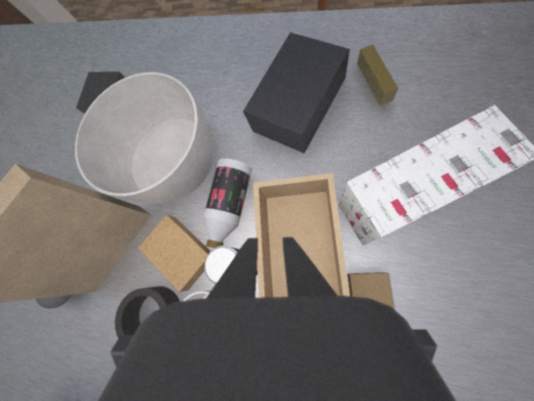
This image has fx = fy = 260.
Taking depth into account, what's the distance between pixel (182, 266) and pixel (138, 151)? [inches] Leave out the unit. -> 11.5
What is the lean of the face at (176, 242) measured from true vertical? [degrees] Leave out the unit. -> 90
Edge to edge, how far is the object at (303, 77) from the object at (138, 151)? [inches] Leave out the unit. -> 2.8
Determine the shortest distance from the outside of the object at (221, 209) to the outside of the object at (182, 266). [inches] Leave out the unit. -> 0.3
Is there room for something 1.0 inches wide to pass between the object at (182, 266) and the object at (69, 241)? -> Yes.
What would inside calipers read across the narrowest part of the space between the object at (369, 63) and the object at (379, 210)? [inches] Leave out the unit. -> 5.3
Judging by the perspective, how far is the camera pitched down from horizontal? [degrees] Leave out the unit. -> 72
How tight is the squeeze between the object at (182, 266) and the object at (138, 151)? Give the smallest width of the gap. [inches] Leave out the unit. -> 1.0
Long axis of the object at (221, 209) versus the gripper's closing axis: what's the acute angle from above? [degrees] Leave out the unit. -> 76
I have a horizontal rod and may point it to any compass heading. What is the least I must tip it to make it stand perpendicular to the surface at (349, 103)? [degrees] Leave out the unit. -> 90
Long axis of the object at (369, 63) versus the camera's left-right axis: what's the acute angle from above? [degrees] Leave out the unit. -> 72
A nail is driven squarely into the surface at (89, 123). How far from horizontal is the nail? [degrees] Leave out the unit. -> 1
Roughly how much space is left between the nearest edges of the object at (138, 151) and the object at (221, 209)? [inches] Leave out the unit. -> 0.8
